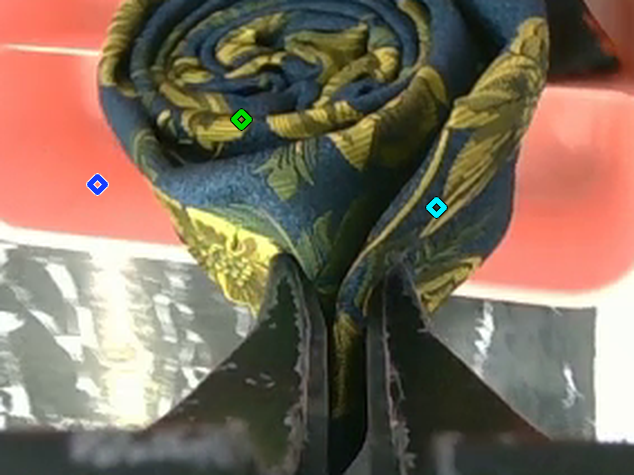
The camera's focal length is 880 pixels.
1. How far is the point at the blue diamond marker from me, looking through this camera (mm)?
334mm
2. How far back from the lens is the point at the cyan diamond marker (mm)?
125mm
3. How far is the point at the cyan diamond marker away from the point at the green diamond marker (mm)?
32mm
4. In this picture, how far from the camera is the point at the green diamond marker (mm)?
132mm
